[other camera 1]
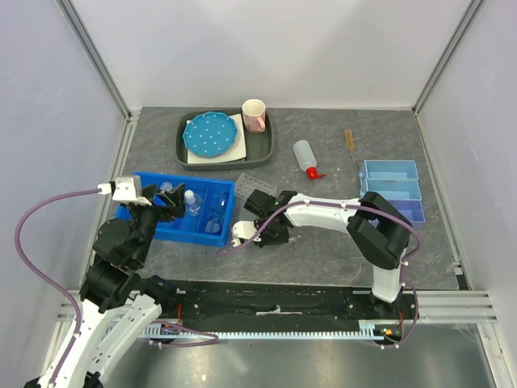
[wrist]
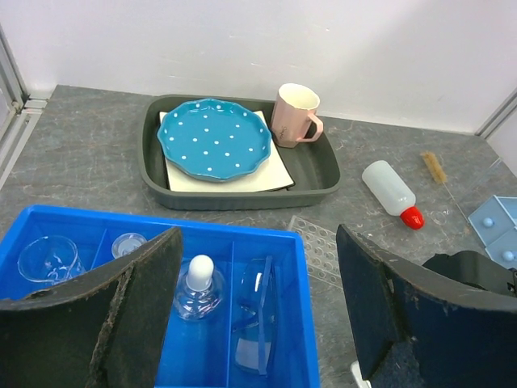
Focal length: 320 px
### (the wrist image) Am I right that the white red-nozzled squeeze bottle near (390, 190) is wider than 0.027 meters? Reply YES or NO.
YES

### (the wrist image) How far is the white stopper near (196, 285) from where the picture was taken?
The depth is 0.357 meters.

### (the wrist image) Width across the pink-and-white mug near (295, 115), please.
Looks like 0.087 meters.

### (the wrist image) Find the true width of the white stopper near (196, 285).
About 0.026 meters, judging by the image.

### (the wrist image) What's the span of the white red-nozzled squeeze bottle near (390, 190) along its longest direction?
Around 0.151 meters, longest side.

